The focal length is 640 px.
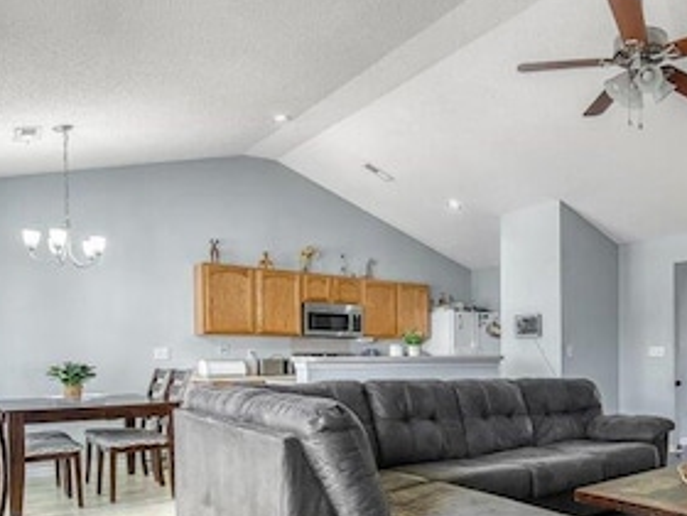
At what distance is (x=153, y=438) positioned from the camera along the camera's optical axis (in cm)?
511

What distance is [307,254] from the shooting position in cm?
767

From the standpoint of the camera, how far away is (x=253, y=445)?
7.21ft

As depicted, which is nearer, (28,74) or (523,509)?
(523,509)

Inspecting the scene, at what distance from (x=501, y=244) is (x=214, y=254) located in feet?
10.3

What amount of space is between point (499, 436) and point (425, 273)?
4.82 meters

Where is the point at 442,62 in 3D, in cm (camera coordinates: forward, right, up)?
(483, 77, 140)

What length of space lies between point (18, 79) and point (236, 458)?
2671mm

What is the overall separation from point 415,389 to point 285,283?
3876 millimetres

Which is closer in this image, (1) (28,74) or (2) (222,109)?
(1) (28,74)

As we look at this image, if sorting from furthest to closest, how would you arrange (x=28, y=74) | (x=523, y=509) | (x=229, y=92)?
(x=229, y=92) → (x=28, y=74) → (x=523, y=509)

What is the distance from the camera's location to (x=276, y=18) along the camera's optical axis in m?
3.63

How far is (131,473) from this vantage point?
19.0 ft

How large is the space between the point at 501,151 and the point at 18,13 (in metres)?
3.84

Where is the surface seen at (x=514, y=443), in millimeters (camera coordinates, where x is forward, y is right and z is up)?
(3926, 1115, -1205)

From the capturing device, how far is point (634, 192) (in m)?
5.77

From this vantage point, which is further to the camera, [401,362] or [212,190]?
[212,190]

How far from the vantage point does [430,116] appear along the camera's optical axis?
5607mm

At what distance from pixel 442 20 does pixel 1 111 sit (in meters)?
2.78

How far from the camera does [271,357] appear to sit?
7192 mm

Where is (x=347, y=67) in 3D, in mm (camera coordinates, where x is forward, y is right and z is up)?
(4554, 64, 1262)

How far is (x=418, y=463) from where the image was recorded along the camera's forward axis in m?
3.50

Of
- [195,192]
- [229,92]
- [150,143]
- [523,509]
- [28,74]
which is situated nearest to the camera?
[523,509]
